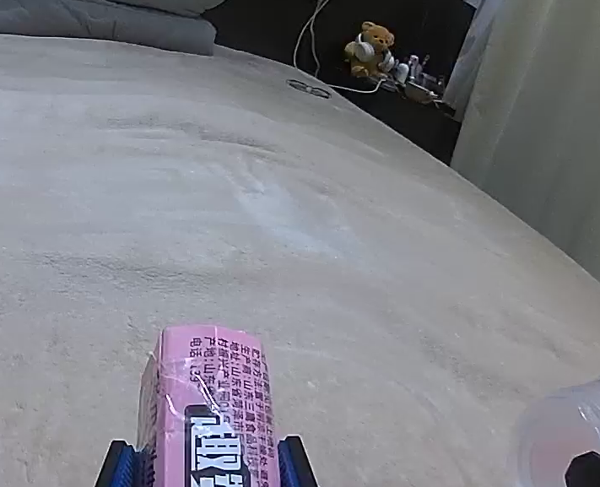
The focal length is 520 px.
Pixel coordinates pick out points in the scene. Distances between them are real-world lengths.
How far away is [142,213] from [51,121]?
8.85 inches

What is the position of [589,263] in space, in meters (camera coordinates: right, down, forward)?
(0.910, 0.026, 1.456)

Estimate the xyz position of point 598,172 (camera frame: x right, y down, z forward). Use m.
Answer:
(0.970, -0.262, 1.484)

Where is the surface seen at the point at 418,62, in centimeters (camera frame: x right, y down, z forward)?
(56.0, -83.4, 225.5)

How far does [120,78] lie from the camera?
2.850 feet

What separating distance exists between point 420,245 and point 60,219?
1.326 ft

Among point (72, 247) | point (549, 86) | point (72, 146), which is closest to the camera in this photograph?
point (72, 247)

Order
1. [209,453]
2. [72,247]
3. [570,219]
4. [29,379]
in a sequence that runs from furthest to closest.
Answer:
1. [570,219]
2. [72,247]
3. [29,379]
4. [209,453]

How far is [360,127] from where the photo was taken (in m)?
1.256

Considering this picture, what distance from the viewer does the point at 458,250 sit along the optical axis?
66.1 centimetres

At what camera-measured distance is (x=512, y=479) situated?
0.652 ft

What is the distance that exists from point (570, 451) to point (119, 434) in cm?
19.7

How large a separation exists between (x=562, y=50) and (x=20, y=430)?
79.86 inches

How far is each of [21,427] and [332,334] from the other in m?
0.204

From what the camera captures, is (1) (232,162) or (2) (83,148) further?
(1) (232,162)

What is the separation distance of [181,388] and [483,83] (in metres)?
2.213

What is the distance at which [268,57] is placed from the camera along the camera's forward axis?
1.968m

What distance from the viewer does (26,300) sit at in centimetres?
26.0

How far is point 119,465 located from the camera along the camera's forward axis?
0.096 m

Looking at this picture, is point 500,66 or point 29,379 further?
point 500,66

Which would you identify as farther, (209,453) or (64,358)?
(64,358)

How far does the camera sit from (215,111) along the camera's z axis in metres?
0.681

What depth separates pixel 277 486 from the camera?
0.101 m
